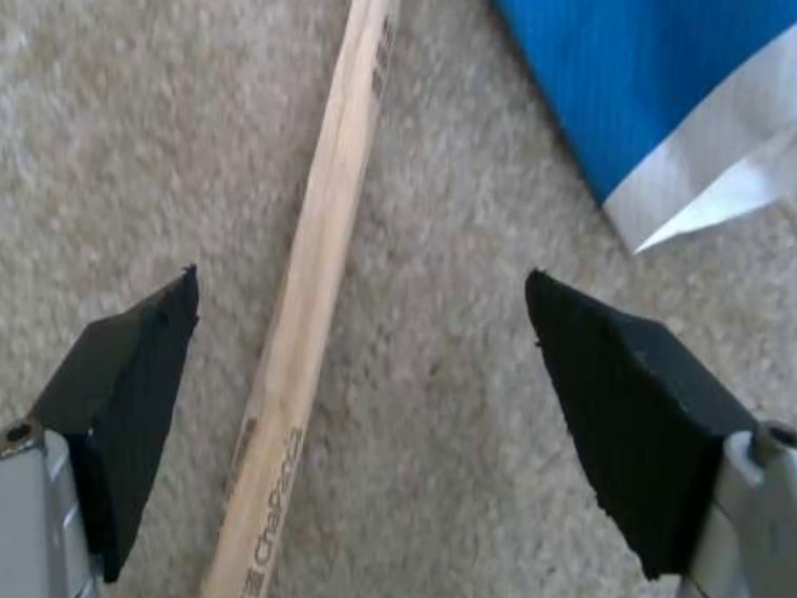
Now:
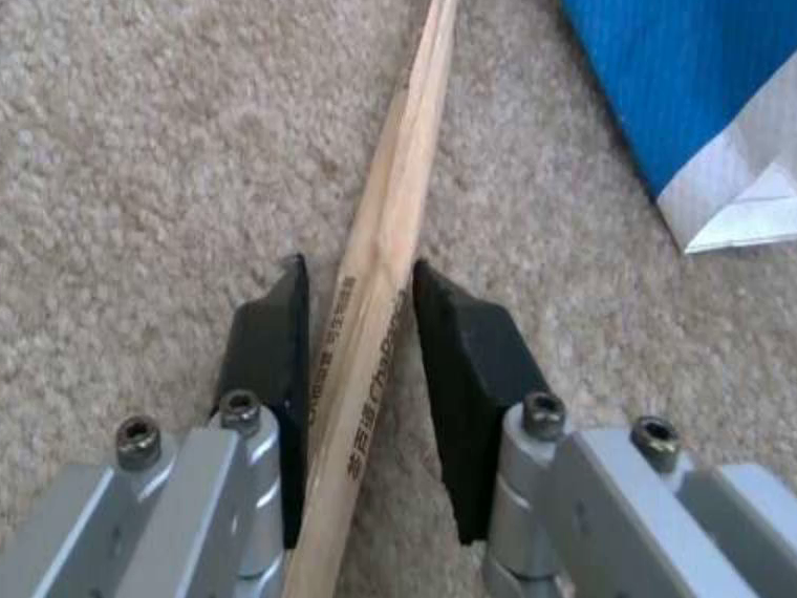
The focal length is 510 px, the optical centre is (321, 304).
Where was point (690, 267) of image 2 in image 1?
[640, 268]
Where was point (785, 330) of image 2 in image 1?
[736, 308]
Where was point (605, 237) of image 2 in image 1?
[551, 262]
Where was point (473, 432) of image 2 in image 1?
on the gripper
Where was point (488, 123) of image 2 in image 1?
[419, 168]
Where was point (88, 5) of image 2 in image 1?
out of view
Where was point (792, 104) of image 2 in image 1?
[731, 127]
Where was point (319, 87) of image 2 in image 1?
[232, 192]
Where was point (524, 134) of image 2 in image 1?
[460, 168]
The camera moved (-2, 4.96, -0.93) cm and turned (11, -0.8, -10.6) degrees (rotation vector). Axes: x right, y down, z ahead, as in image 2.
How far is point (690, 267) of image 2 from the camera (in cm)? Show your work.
In image 1: (640, 268)
Lens distortion: small, but non-square pixels can throw off triangulation
Estimated depth ≈ 16.4 cm
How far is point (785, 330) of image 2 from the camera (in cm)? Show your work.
In image 1: (736, 308)
Lens distortion: small
With the camera's turn undone = (736, 308) rotated by (-11, 0.8, 10.6) degrees = (746, 489)
Disparity in y = 489 - 330 = 159 px
Pixels from centre = 489 - 304 = 185 px
Depth = (focal length * move down - pixels from centre * move ahead) / disparity = (510 * 4.96 - 185 * (-0.93)) / 159 = (2529.6 - (-172.05)) / 159 = 2701.65 / 159 = 17.0 cm
